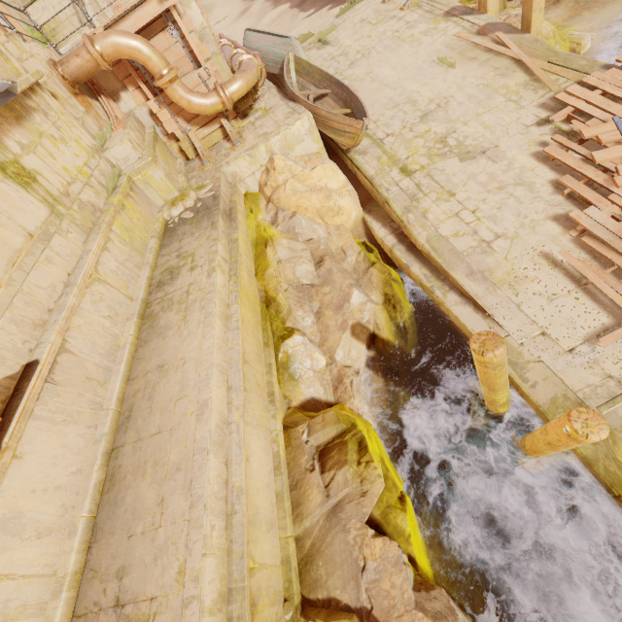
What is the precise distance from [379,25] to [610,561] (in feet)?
51.4

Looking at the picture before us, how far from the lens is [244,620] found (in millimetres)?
2980

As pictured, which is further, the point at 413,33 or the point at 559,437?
the point at 413,33

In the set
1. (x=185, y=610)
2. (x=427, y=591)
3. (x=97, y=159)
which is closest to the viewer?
(x=185, y=610)

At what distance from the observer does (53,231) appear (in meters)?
5.20

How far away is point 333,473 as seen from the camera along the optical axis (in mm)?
4504

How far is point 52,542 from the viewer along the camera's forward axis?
3.42 metres

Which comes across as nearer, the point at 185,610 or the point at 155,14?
the point at 185,610

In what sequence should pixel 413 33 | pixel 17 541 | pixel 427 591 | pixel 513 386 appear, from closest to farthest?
pixel 17 541 → pixel 427 591 → pixel 513 386 → pixel 413 33

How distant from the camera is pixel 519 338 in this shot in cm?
538

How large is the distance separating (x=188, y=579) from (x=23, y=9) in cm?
1163

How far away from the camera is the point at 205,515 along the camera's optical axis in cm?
326

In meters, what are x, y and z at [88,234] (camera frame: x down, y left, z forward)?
(-1.42, 4.13, 5.78)

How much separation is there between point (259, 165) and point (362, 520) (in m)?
8.44

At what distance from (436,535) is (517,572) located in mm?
1288

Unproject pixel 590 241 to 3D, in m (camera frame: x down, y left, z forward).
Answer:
(-1.26, -5.05, 5.62)

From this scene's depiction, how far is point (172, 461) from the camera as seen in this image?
379cm

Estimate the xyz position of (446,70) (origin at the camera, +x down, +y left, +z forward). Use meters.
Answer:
(-7.03, -3.96, 9.09)

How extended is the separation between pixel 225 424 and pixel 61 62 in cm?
900

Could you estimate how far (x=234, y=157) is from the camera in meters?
8.49

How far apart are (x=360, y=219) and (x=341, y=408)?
17.1 ft

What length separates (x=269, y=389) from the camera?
546cm
